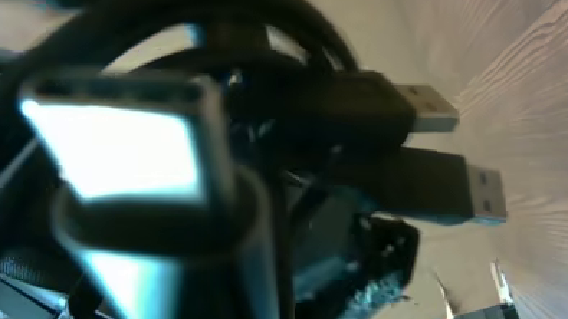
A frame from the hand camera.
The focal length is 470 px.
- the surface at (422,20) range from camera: 32.2 inches
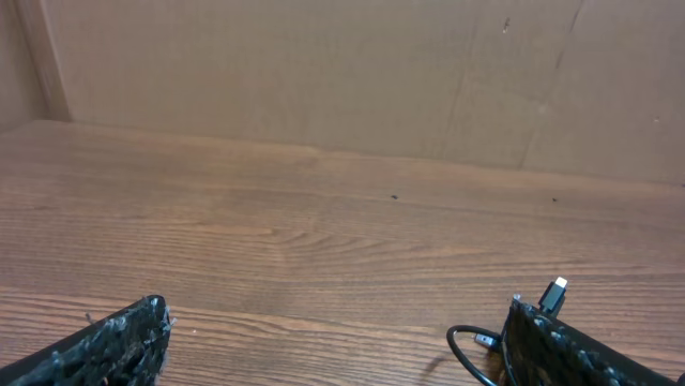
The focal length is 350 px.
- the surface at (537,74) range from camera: 21.9 inches
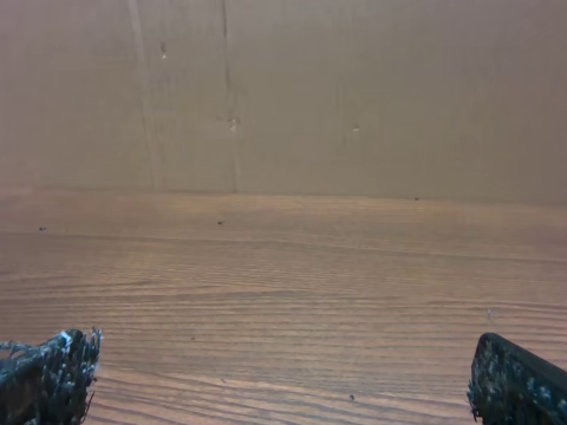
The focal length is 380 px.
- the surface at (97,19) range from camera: 22.5 inches
